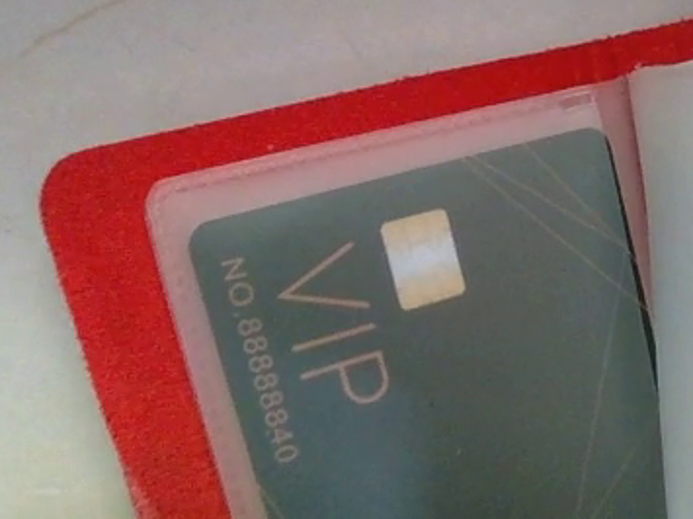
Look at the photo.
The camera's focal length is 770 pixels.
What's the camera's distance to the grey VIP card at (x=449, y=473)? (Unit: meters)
0.101 m

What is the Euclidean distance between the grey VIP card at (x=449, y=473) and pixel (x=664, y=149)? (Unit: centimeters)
5.4 cm

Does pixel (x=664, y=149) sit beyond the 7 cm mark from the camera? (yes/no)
Yes

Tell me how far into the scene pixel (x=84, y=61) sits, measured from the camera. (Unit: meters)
0.103 m

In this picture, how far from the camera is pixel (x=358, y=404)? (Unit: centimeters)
10.0 cm

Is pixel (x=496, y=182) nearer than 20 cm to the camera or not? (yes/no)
Yes

